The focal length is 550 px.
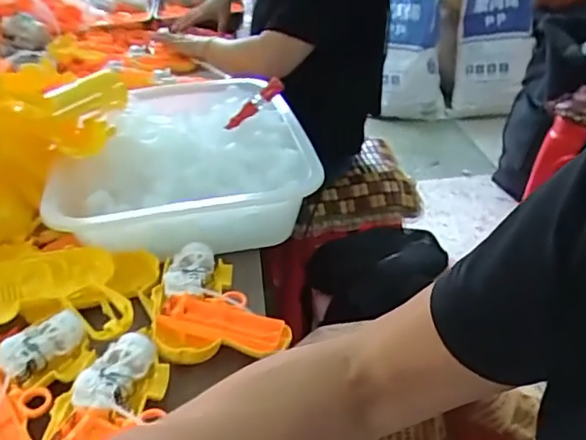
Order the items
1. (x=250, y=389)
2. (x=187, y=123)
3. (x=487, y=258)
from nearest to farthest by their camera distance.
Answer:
(x=487, y=258), (x=250, y=389), (x=187, y=123)

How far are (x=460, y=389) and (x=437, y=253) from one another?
0.718 m

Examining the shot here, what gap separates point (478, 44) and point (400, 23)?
1.216 feet

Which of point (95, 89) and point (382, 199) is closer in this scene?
point (95, 89)

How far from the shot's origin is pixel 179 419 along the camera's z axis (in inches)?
12.01

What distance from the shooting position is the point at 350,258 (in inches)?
39.05

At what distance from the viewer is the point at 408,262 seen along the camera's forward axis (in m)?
1.007

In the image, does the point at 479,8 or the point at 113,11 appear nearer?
the point at 113,11

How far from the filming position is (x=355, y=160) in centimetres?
126.0

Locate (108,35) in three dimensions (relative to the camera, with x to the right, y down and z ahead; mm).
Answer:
(-442, -442, 1327)

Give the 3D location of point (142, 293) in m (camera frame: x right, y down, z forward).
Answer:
(-0.146, 0.071, 0.537)

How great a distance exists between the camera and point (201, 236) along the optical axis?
580 mm

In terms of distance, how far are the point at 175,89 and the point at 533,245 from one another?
0.673 meters

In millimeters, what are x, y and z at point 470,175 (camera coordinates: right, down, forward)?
(660, -165, 2061)

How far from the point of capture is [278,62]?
1.116 meters

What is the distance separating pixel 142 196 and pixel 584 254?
1.567 ft

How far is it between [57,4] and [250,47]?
0.566 meters

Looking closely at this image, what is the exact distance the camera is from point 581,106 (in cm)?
149.2

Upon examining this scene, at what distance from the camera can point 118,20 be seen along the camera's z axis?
1.408 metres

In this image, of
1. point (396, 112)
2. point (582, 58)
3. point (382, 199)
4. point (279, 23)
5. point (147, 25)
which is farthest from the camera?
point (396, 112)

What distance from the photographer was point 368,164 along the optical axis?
1286 mm

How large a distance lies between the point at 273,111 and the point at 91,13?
888 mm

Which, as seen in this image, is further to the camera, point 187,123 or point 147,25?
point 147,25
